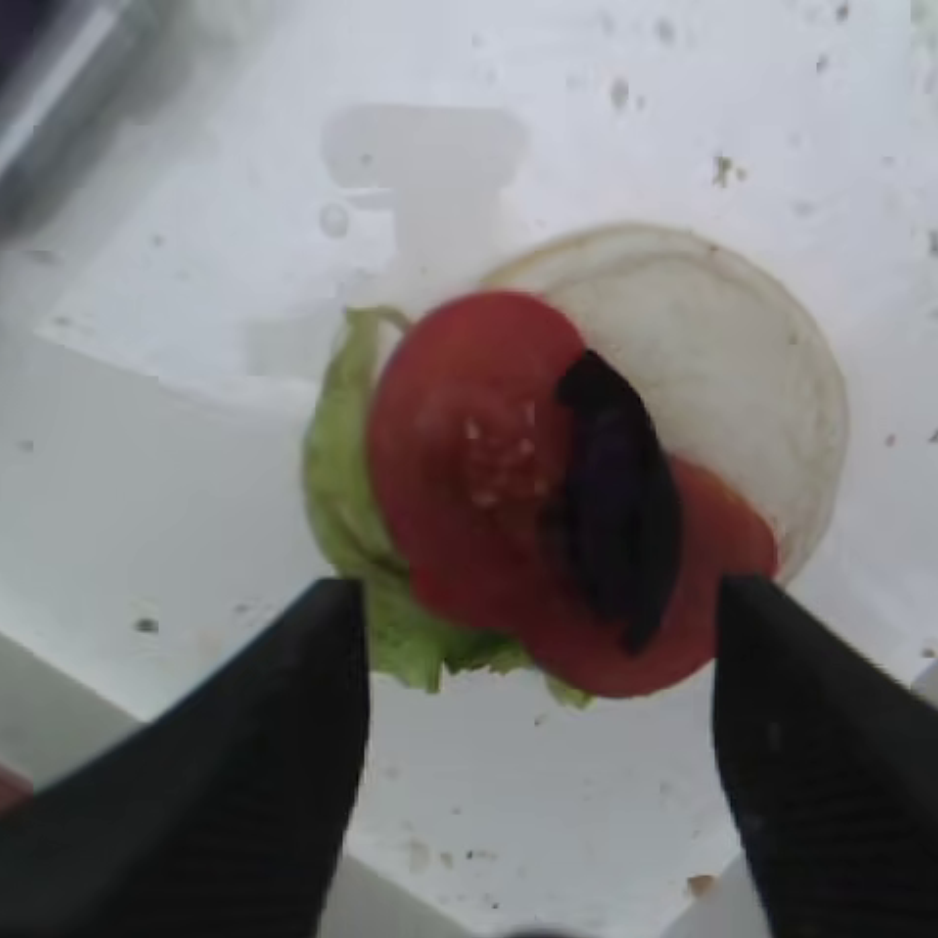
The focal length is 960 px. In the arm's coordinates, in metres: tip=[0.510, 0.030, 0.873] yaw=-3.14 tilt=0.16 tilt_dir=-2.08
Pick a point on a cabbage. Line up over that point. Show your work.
Cabbage: pixel (613, 500)
Going straight down, the gripper lands at: (514, 500)
Offset right in the picture: about 0.017 m
Offset up in the picture: about 0.003 m
Picture right, in the arm's axes = (cos(yaw), sin(yaw)) = (cos(-3.14), sin(-3.14)) = (-1.000, -0.002)
Picture up, in the arm's axes = (-sin(yaw), cos(yaw)) = (0.002, -1.000)
Move = offset right * picture right + offset up * picture up = 0.017 * (-1.000, -0.002) + 0.003 * (0.002, -1.000) = (-0.017, -0.003) m
Target = tip + move = (0.510, 0.030) + (-0.017, -0.003) = (0.493, 0.027) m
Length of the move = sqrt((-0.017)^2 + (-0.003)^2) = 0.017 m
Lined up already (within 0.02 m)? 0.017 < 0.02, so yes
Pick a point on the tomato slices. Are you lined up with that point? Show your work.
Tomato slices: pixel (467, 461)
Going straight down, the gripper lands at: (514, 500)
Offset right in the picture: about -0.009 m
Offset up in the picture: about 0.008 m
Picture right, in the arm's axes = (cos(yaw), sin(yaw)) = (cos(-3.14), sin(-3.14)) = (-1.000, -0.002)
Picture up, in the arm's axes = (-sin(yaw), cos(yaw)) = (0.002, -1.000)
Move = offset right * picture right + offset up * picture up = -0.009 * (-1.000, -0.002) + 0.008 * (0.002, -1.000) = (0.009, -0.008) m
Target = tip + move = (0.510, 0.030) + (0.009, -0.008) = (0.519, 0.022) m
Length of the move = sqrt(0.009^2 + (-0.008)^2) = 0.012 m
Lined up (within 0.02 m)? 0.012 < 0.02, so yes
